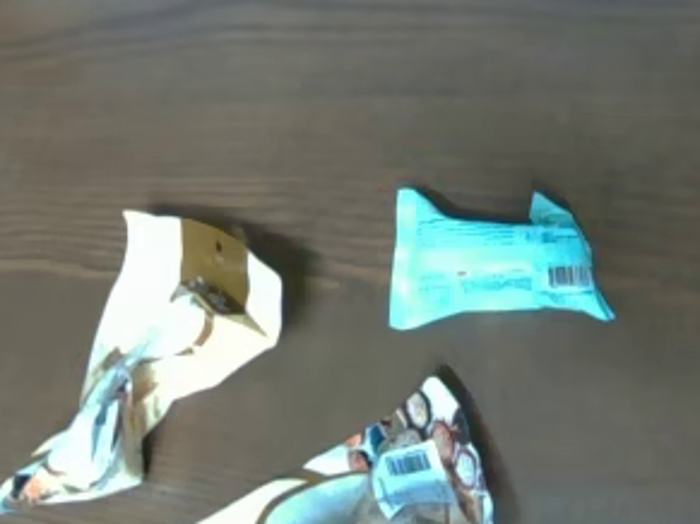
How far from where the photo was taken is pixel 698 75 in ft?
1.619

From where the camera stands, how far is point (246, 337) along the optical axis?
474 mm

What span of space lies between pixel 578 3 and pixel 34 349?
0.452m

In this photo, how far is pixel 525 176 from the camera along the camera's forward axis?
0.501 m

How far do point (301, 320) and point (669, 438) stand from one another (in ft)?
0.732

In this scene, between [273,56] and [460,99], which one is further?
[273,56]

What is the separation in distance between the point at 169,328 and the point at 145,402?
5.2 cm

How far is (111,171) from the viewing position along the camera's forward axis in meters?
0.593

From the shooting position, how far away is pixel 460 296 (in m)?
0.459

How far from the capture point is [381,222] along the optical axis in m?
0.516

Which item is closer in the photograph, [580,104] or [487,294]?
[487,294]

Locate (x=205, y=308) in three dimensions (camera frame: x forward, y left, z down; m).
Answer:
(0.471, 0.088, 0.028)

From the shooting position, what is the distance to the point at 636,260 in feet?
1.521

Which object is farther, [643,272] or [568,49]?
[568,49]

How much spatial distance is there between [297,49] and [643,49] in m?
0.243

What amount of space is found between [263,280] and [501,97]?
201 millimetres

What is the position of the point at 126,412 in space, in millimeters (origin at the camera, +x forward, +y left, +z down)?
(468, 136, 91)

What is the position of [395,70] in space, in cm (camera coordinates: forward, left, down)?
(55.6, -3.2, -13.7)

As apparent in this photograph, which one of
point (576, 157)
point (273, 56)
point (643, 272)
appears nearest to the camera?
point (643, 272)

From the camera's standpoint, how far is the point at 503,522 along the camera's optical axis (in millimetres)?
432

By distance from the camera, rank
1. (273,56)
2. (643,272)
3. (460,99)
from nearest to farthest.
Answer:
(643,272)
(460,99)
(273,56)

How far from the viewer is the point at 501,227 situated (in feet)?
1.463

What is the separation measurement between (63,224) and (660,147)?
423 mm
